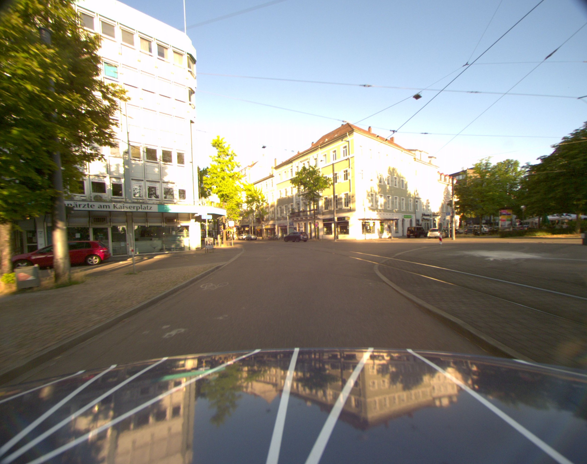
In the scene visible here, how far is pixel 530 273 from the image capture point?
7.42m

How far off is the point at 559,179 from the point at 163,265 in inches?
1505

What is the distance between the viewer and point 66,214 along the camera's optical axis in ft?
26.9

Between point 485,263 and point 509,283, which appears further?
point 485,263

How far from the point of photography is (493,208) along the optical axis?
128 ft

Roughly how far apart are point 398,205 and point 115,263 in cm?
4298

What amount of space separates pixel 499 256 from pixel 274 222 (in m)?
45.7

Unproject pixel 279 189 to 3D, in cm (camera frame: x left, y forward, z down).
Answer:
(331, 5254, -996)

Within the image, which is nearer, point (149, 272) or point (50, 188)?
point (50, 188)

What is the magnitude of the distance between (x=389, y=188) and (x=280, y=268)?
120ft

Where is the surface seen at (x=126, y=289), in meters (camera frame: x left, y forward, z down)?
(5.39, 7.15, 1.87)

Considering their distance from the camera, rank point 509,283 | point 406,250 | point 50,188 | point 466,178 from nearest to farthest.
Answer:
point 509,283
point 50,188
point 406,250
point 466,178

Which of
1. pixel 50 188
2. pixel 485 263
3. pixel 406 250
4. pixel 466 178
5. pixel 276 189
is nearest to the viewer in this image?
pixel 50 188

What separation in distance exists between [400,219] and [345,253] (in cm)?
3224

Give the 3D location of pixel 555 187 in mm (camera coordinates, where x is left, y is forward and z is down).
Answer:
(-27886, 22841, -4669)

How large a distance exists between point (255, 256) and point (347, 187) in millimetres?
25165

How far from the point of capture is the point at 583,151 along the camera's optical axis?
939 inches

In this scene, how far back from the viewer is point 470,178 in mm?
35099

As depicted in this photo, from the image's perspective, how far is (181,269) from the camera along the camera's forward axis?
10991 millimetres

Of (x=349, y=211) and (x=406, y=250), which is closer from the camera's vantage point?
(x=406, y=250)

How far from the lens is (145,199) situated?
738 inches

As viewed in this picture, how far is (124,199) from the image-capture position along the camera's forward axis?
1800cm

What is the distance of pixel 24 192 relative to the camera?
6.82m
